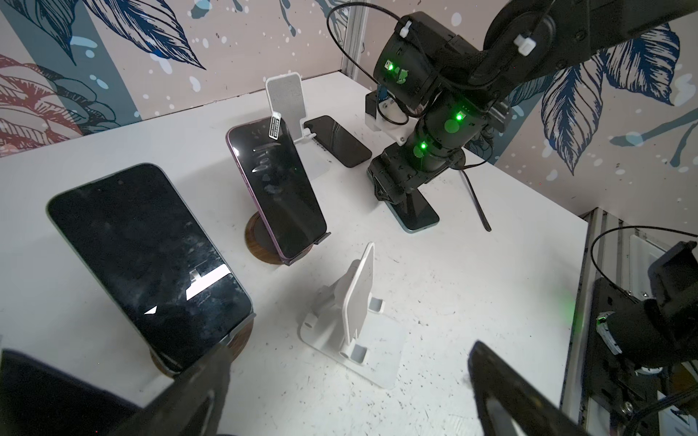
How far must you still advance to be level with the white phone stand located at x=347, y=329? Answer: 7.7 cm
How far should the end effector advance along its axis to be level with the purple phone located at x=267, y=159? Answer: 20.5 cm
Is the gap between the fingertips and the round wooden stand located at x=258, y=239 smaller than 61 cm? True or false? Answer: true
State the distance between the gripper fingertips and the black phone located at x=415, y=214. Answer: 33.5 cm
Is the gripper more to the left than the purple phone located at x=267, y=159 is? True or false? Answer: false
Could you tell me how far to the left or right the white phone stand located at x=347, y=329 is from the fingers? Answer: right by 0.2 cm
